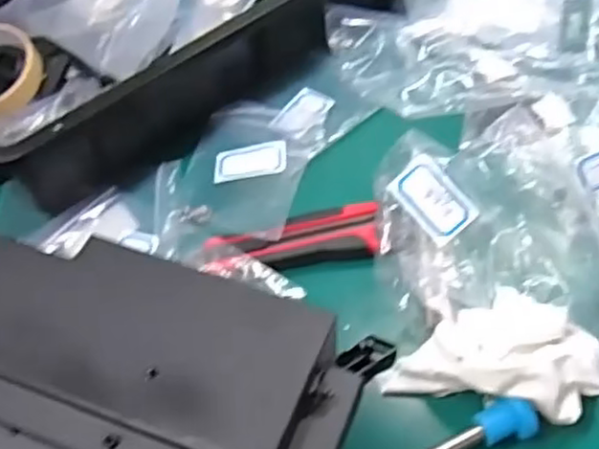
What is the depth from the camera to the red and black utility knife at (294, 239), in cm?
47.2
